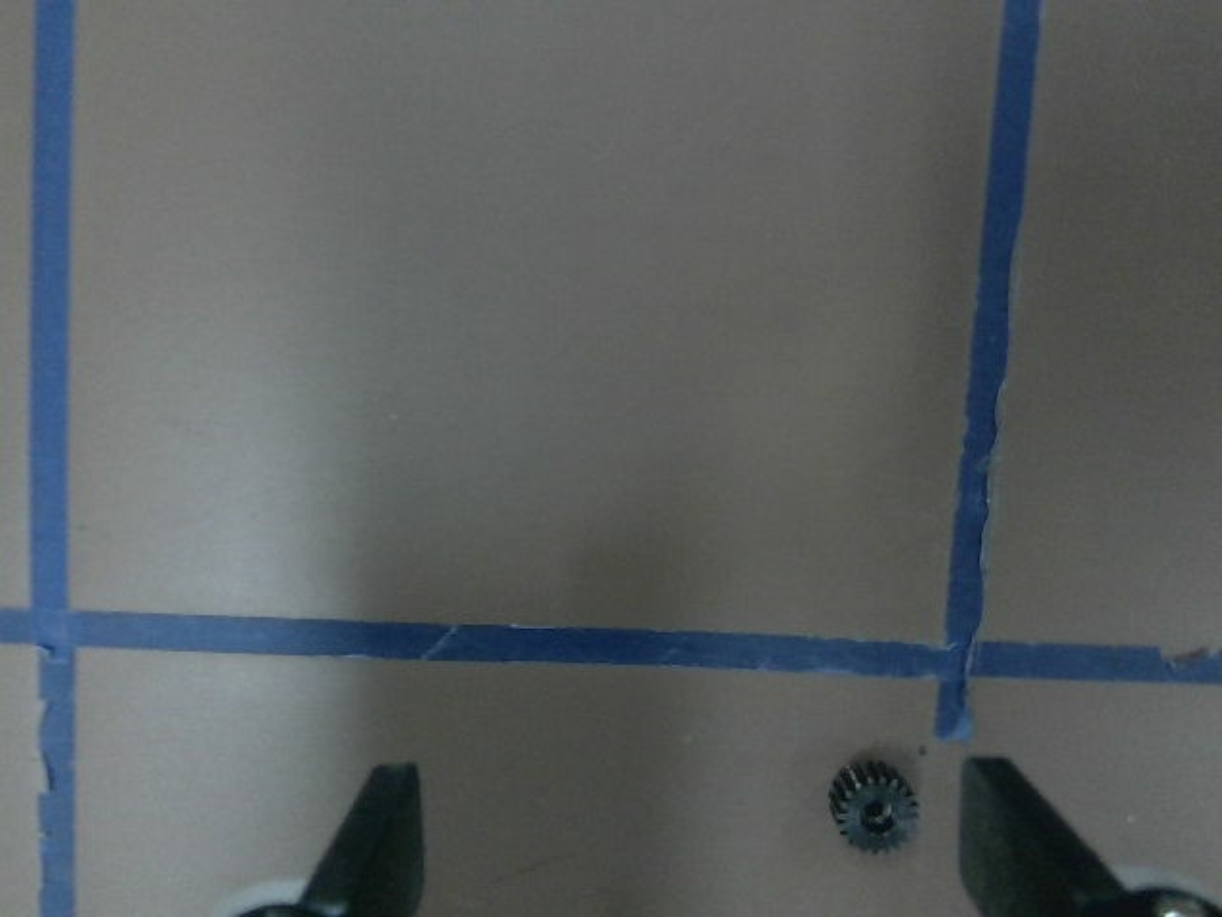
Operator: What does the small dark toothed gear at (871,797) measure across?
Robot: ~0.9 inches
